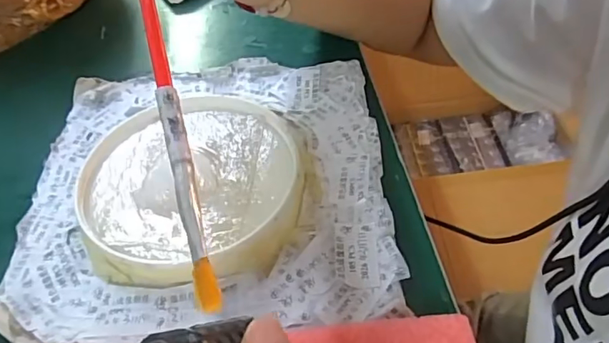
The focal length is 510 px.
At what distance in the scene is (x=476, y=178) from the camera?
788 mm

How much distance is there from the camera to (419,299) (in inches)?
9.12

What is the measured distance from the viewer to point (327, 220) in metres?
0.264

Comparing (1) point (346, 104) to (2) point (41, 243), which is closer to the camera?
(2) point (41, 243)

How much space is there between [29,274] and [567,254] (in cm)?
33.5

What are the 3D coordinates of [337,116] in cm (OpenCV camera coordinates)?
(2.1, -3.5, 31.8)

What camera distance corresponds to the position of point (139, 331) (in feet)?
0.761

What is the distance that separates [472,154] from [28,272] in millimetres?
809

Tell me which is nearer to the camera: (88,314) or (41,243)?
(88,314)

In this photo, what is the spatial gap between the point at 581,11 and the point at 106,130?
29.3 centimetres

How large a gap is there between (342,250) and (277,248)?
32mm

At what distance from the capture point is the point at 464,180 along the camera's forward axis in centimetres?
78.7

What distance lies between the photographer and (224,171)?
27.9 centimetres

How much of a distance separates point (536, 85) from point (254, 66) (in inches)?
7.85

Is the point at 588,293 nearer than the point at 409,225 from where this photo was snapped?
No

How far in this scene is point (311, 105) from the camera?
325 mm

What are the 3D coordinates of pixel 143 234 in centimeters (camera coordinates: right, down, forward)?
(-8.0, 3.1, 25.2)

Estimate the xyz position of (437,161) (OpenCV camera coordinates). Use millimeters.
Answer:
(242, -19, 927)

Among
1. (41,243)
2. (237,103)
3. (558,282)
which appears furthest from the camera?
(558,282)

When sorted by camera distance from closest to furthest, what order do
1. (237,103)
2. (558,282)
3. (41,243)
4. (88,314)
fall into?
(88,314) → (41,243) → (237,103) → (558,282)

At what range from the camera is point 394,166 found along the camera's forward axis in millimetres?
290

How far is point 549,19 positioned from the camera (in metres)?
0.304

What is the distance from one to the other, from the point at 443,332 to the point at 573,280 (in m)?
0.169
